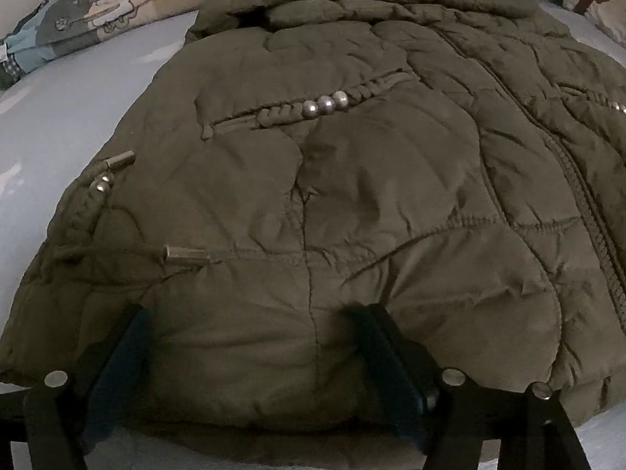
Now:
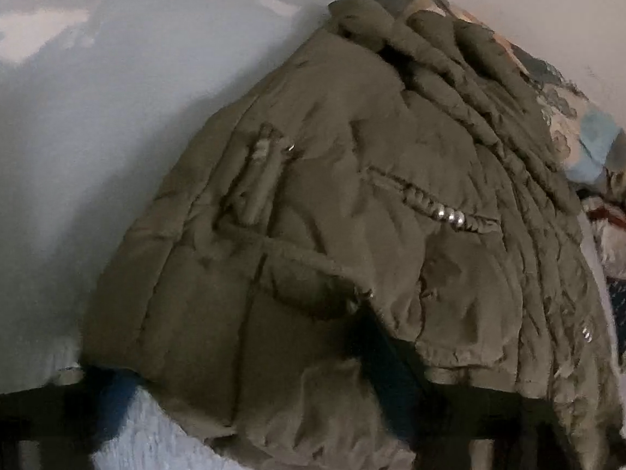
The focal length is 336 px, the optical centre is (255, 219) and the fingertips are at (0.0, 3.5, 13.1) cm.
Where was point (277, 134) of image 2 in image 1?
[108, 158]
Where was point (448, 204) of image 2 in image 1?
[319, 95]
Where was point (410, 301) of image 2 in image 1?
[279, 216]
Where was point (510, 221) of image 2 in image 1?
[427, 61]
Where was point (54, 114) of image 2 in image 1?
[15, 246]
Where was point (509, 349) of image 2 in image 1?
[468, 189]
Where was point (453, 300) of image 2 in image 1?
[336, 186]
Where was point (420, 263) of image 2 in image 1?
[292, 171]
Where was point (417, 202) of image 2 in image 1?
[274, 118]
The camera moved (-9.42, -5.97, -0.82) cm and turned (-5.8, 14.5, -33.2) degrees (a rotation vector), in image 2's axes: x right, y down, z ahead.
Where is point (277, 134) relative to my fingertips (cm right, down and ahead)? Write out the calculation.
Same point in image 1: (108, 158)
Lens distortion: large, but it has little effect on this depth
Corrected for the turn = (108, 158) rotated by (5.8, -14.5, 33.2) degrees = (72, 1)
Shift in x = 72 - 277 = -205 px
Pixels from centre = 72 - 255 = -183 px
Depth = (focal length * move right - pixels from centre * move ahead) / shift = (336 * (-9.42) - (-183) * (-0.82)) / (-205) = (-3165.12 - 150.06) / (-205) = -3315.18 / (-205) = 16.2 cm
Right of the camera = (x - centre x) * depth / focal length = (277 - 255) * 16.2 / 336 = 1.1 cm
Down from the camera = (y - centre y) * depth / focal length = (134 - 219) * 16.2 / 336 = -4.1 cm
From the fingertips = (right, down, depth) - fingertips = (1.1, -4.1, 16.2) - (0.0, 3.5, 13.1) = (1.1, -7.6, 3.1) cm
Between the fingers? no
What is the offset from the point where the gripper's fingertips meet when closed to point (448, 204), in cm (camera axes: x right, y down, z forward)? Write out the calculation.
Same point in image 1: (319, 95)
Lens distortion: too large to triangulate
Depth by eye ≈ 19.1 cm
Right of the camera ≈ 12.5 cm
Down from the camera ≈ -1.0 cm
From the fingertips = (right, down, depth) - fingertips = (12.5, -1.0, 19.1) - (0.0, 3.5, 13.1) = (12.5, -4.5, 6.0) cm
Between the fingers? no
